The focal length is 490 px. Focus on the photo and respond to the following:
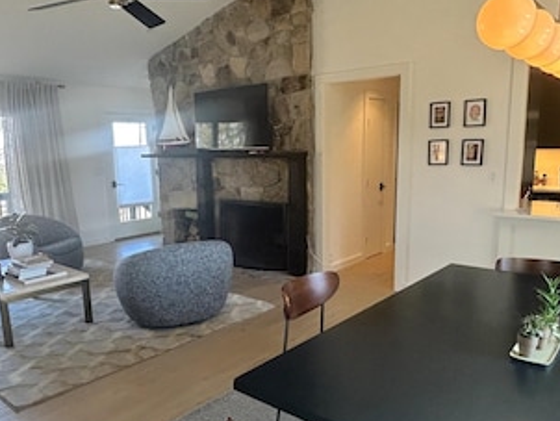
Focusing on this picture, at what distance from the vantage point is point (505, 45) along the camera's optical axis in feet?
5.61

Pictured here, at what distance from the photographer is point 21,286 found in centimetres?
362

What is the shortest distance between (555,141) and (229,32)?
13.0 ft

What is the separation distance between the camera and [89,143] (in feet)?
23.9

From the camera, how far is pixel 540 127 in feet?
18.9

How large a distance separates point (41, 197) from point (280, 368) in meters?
5.99

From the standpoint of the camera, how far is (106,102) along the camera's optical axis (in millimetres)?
7470

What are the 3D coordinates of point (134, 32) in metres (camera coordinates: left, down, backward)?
(1.73, -2.09, -5.84)

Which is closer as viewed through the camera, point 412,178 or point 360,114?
point 412,178

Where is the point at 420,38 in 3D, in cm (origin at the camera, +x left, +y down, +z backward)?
(-124, -152, -448)

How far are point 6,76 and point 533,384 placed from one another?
6.78m

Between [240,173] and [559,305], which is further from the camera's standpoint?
[240,173]

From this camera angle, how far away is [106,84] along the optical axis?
741 centimetres

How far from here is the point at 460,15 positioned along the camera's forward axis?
4.24 m

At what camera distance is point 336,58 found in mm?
5074

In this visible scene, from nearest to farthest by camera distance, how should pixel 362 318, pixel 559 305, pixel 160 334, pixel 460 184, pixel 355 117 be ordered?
pixel 559 305 < pixel 362 318 < pixel 160 334 < pixel 460 184 < pixel 355 117

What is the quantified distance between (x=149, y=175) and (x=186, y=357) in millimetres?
5372

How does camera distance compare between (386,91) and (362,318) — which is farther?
(386,91)

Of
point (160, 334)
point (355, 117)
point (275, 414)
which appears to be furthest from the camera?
point (355, 117)

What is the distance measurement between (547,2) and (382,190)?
3098 millimetres

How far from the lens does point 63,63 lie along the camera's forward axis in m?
6.24

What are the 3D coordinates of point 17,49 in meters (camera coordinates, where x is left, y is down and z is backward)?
(2.97, -1.80, -5.52)

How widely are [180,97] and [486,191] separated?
13.3 feet
